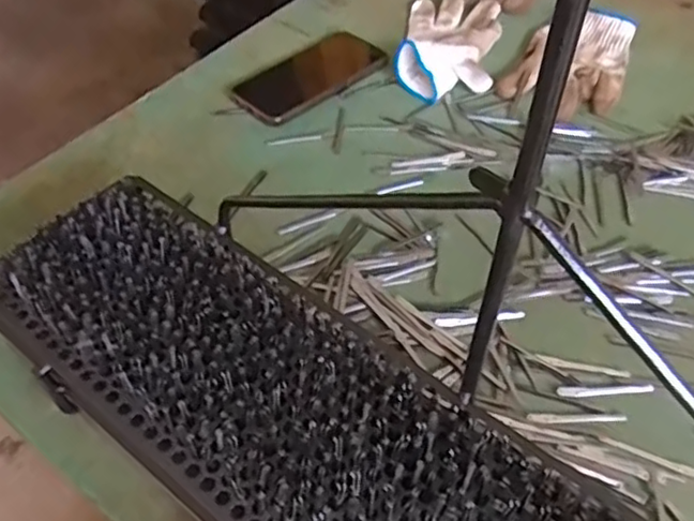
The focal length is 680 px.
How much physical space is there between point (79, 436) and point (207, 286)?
0.138 m

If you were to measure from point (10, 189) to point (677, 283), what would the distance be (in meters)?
0.570

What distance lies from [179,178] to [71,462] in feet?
0.912

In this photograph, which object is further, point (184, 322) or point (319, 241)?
point (319, 241)

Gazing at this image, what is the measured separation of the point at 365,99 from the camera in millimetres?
697

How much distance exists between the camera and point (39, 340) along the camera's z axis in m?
0.428

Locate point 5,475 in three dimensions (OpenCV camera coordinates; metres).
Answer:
(-0.541, 0.341, 1.075)

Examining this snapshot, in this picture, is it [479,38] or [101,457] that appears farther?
[479,38]

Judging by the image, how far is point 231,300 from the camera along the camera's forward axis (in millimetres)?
431

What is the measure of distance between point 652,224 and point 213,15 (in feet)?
4.482

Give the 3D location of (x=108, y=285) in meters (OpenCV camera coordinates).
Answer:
(-0.154, 0.016, 0.438)

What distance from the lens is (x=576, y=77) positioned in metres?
0.699

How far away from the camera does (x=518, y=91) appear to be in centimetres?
69.3

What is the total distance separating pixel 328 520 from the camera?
1.149 feet

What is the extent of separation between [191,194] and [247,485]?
0.315 m

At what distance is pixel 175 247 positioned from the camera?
1.504 feet

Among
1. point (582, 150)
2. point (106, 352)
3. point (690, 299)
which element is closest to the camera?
point (106, 352)

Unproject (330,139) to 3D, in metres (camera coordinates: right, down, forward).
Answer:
(-0.016, -0.117, 0.656)

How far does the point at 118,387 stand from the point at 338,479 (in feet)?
0.483

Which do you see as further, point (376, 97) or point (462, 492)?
point (376, 97)

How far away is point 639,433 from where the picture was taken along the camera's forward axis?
45.4cm

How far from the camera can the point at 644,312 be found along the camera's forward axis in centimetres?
51.6

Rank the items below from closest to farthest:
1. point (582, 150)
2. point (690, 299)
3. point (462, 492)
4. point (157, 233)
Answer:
1. point (462, 492)
2. point (157, 233)
3. point (690, 299)
4. point (582, 150)
